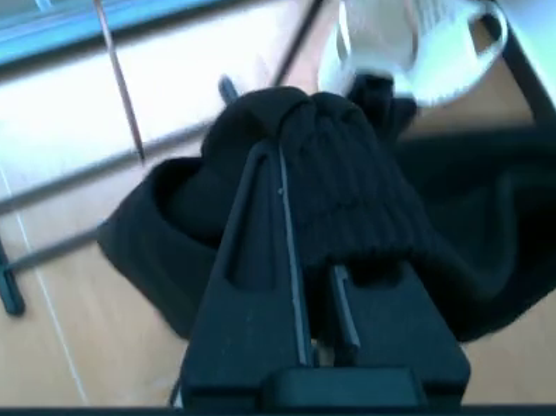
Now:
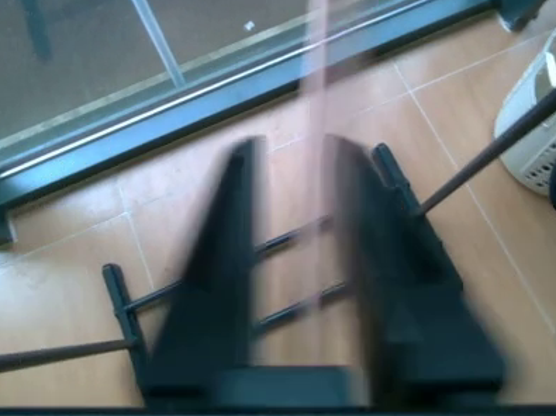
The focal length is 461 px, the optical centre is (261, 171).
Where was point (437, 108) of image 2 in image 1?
[275, 52]
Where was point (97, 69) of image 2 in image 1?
out of view
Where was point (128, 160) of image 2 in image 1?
out of view
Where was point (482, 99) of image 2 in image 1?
[312, 47]
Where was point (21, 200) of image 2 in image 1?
out of view
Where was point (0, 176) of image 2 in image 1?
out of view
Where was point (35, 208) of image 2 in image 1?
out of view
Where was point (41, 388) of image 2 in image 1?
out of view
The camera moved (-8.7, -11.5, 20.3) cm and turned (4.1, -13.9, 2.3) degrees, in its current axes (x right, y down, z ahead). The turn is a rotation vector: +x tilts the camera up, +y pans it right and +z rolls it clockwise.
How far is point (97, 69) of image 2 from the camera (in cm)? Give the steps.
Match in image 1: out of view, so can't triangulate
Depth by eye: about 96.3 cm
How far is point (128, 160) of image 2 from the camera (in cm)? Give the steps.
Match in image 1: out of view, so can't triangulate
Depth by eye: about 123.7 cm
